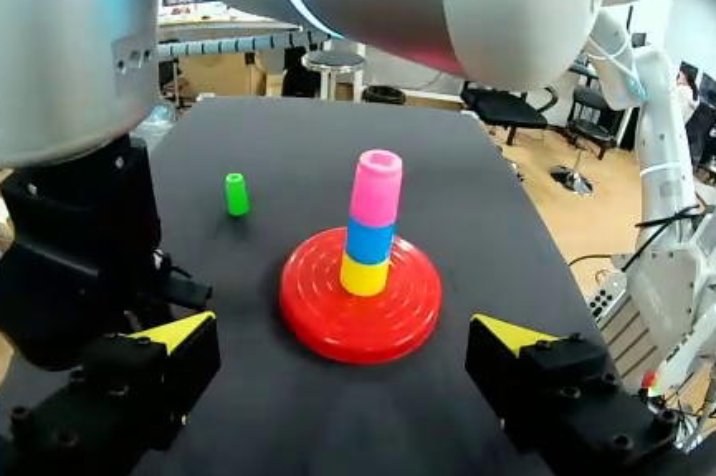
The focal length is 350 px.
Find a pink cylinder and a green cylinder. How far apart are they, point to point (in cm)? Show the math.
Pink cylinder: at (379, 169), depth: about 27.7 cm
Green cylinder: at (233, 182), depth: about 44.3 cm
Offset in the image plane: about 18.3 cm
Depth offset = 44.3 - 27.7 = 16.6 cm
Total distance = sqrt(offset in the image plane^2 + depth offset^2) = sqrt(18.3^2 + 16.6^2) = 24.7 cm
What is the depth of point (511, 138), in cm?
252.7
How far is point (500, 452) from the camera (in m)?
0.23
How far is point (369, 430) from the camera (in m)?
0.25
